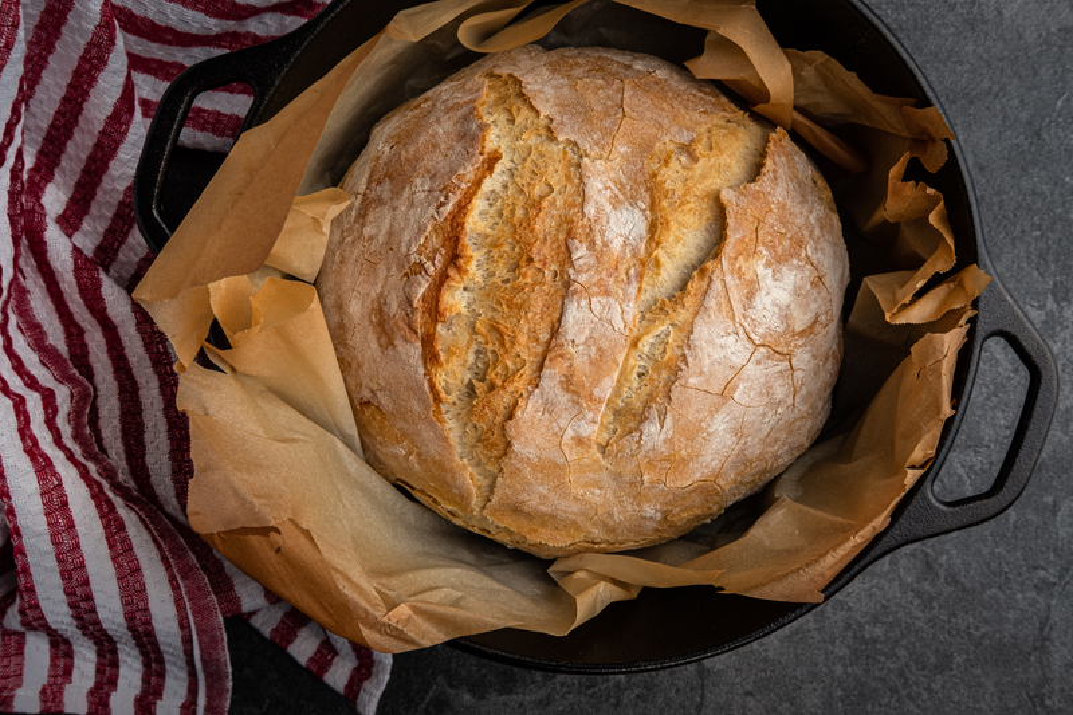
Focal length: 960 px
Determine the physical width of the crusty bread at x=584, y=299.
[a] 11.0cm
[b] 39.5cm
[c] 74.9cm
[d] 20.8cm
d

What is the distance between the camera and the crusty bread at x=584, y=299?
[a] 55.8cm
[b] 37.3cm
b

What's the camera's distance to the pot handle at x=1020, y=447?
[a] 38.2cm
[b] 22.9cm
a

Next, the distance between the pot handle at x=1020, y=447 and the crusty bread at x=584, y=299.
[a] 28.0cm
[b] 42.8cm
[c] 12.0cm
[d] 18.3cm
d

